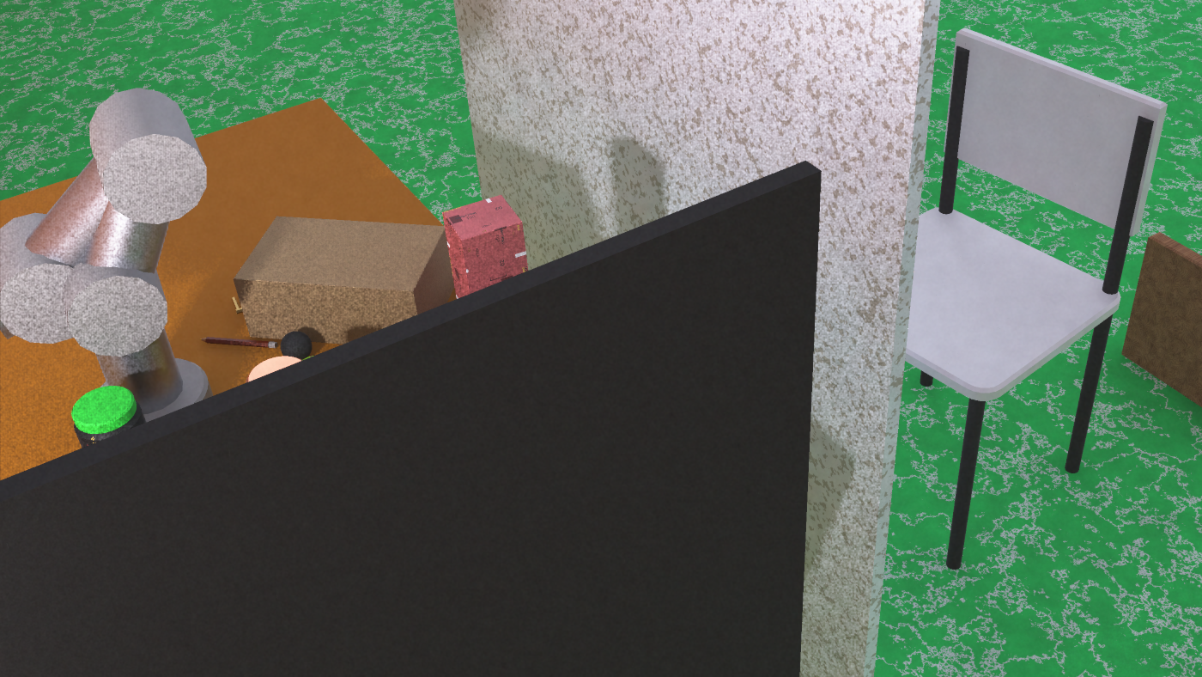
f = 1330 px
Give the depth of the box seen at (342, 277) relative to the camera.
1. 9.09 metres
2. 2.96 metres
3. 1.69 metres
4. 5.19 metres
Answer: 3. 1.69 metres
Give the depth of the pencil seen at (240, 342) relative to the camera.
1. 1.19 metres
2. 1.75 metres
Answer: 2. 1.75 metres
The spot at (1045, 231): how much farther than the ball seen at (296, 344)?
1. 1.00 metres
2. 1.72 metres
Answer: 2. 1.72 metres
